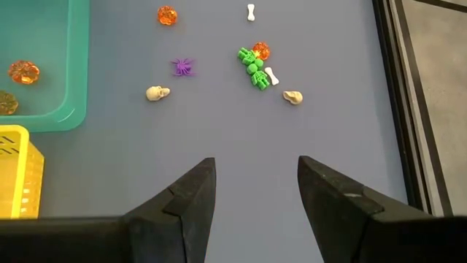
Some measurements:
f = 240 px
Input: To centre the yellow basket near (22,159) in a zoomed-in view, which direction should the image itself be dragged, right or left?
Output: Right
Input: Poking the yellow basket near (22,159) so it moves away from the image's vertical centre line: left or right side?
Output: Right
